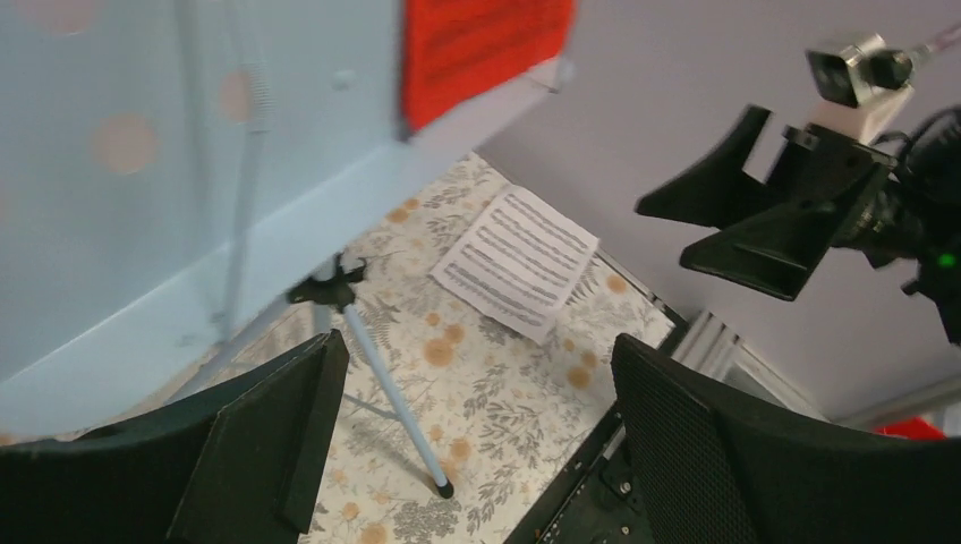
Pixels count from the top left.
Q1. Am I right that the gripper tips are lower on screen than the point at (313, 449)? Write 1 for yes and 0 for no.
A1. 0

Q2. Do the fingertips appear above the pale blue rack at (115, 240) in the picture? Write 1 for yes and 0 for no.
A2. 0

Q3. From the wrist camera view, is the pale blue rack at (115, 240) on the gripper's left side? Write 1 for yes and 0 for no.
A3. 1

